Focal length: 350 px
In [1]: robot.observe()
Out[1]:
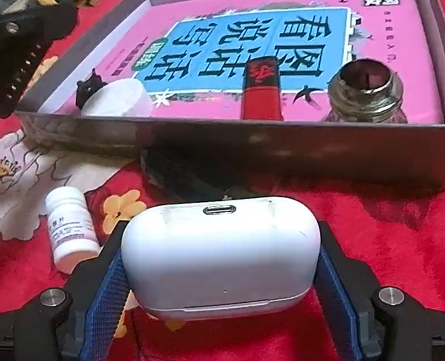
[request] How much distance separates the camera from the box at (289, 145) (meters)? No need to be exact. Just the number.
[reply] 0.16
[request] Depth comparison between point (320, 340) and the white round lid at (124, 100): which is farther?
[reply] white round lid at (124, 100)
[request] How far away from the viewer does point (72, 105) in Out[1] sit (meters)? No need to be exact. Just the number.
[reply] 0.27
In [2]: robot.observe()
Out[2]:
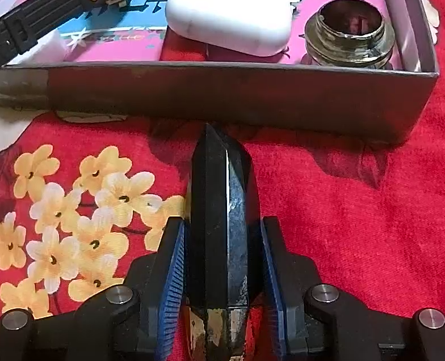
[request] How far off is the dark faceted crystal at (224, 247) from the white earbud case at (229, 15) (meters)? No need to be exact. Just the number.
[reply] 0.10
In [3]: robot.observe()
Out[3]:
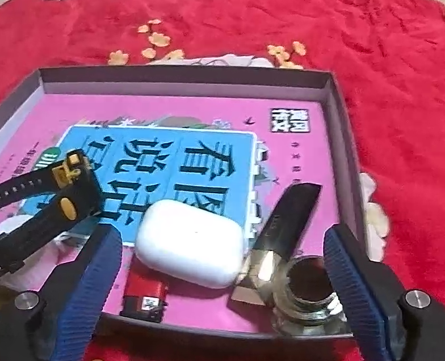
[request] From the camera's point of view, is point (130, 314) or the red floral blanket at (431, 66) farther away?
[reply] red floral blanket at (431, 66)
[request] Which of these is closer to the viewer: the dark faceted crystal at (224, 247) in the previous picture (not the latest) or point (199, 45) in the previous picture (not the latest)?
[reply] dark faceted crystal at (224, 247) in the previous picture (not the latest)
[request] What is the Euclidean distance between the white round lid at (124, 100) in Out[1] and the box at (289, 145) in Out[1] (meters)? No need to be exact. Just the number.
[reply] 0.12
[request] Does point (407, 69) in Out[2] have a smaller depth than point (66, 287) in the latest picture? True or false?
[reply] false
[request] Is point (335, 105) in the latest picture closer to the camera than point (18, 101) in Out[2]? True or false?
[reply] false
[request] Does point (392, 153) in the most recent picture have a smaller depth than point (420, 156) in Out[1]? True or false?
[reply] false
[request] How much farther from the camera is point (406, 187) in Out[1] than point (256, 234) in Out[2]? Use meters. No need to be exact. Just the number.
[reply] 0.04
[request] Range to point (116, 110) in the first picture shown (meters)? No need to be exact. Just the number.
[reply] 0.22
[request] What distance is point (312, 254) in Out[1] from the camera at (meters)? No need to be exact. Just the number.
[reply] 0.10
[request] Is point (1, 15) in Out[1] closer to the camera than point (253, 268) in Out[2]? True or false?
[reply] false
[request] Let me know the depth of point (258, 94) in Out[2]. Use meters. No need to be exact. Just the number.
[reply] 0.13
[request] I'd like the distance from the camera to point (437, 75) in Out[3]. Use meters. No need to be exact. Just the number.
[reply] 0.33
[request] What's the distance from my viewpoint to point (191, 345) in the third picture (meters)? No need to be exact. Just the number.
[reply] 0.16
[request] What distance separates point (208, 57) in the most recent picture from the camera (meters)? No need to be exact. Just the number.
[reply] 0.35
